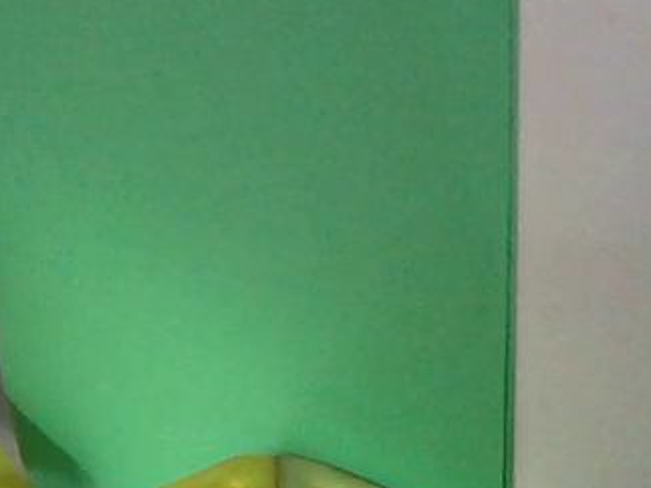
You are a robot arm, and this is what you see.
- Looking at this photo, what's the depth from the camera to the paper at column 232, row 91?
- It's roughly 3.2 inches from the lens.
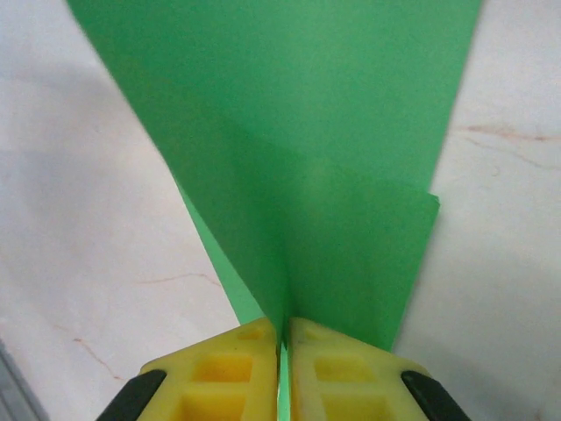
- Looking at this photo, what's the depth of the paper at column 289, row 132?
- It's roughly 3.7 inches from the lens.
